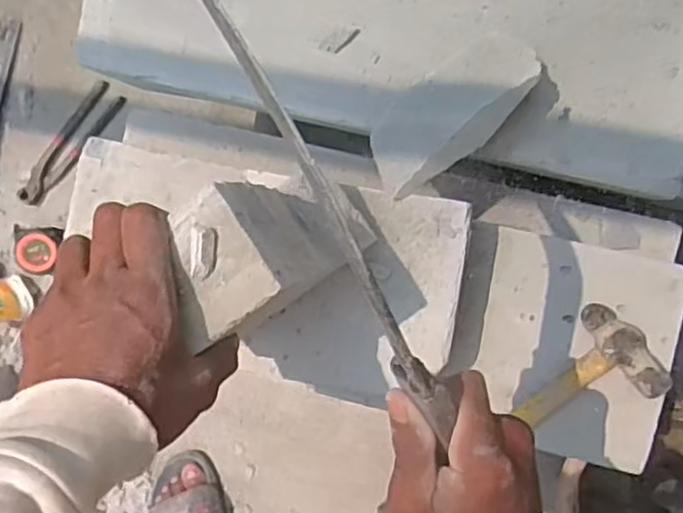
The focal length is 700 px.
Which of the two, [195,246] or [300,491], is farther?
[300,491]

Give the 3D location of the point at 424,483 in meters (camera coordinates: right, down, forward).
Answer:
(0.048, 0.132, 0.404)

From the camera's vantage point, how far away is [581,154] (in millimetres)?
629

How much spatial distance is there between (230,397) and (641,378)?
0.62 meters

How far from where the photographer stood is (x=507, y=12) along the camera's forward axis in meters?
0.63

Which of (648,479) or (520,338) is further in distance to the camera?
(648,479)

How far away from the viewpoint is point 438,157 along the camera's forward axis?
57.6 cm

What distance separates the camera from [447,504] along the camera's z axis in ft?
1.30

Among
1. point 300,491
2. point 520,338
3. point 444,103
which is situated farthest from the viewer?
point 300,491

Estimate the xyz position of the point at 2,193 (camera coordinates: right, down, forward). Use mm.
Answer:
(-542, -101, 1111)

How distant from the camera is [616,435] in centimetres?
64.4

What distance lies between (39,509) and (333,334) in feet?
1.10

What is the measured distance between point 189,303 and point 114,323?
46mm

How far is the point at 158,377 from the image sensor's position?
0.37m

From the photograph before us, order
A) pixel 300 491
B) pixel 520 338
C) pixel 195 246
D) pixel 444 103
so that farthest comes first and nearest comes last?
pixel 300 491 → pixel 520 338 → pixel 444 103 → pixel 195 246

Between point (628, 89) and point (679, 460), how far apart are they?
52.9cm

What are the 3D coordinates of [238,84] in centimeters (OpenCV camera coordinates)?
(-10.3, -17.1, 69.4)

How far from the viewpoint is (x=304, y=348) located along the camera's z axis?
607mm

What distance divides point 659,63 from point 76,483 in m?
0.58

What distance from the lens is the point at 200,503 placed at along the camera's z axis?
40.36 inches

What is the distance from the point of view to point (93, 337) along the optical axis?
0.37m

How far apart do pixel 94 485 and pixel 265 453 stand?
769 millimetres

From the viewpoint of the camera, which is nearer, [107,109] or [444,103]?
[444,103]
